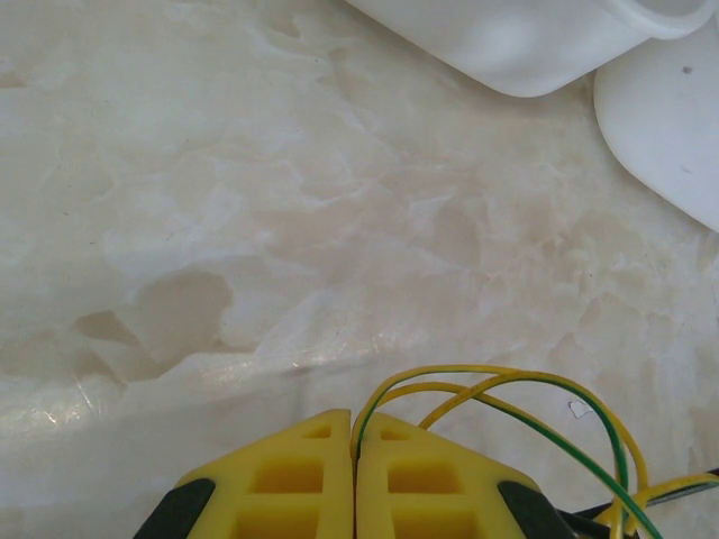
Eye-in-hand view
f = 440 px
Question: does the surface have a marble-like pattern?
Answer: Yes, it does.

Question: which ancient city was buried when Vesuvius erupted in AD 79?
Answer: Pompeii, along with Herculaneum

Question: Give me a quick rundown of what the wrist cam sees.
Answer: A cream and beige marble-patterned surface fills most of the view, with smooth white rounded objects cut off at the top right. The gripper's yellow fingers with dark pads are at the bottom, and some green and yellow wires loop beside them.

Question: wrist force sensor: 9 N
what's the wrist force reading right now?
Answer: The wrist force sensor reads 9 N.

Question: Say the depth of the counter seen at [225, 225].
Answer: About 5.2 in.

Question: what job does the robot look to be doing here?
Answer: It isn't clear from this frame, since the gripper looks empty over a mostly bare surface.

